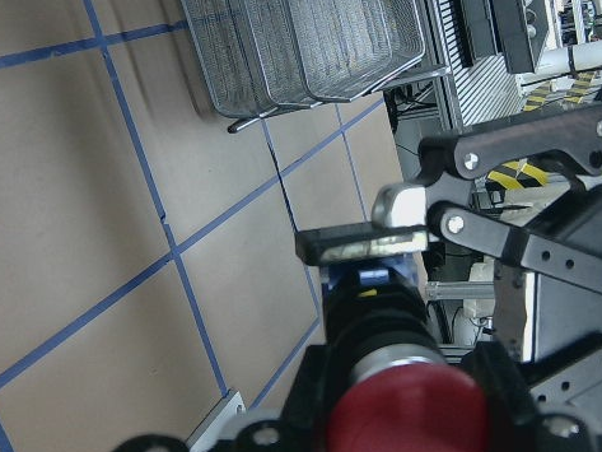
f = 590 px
(1) The red cap at (415, 416): nearer than 0.05 metres to the end effector's fingertips? (Y/N)
Solution: Y
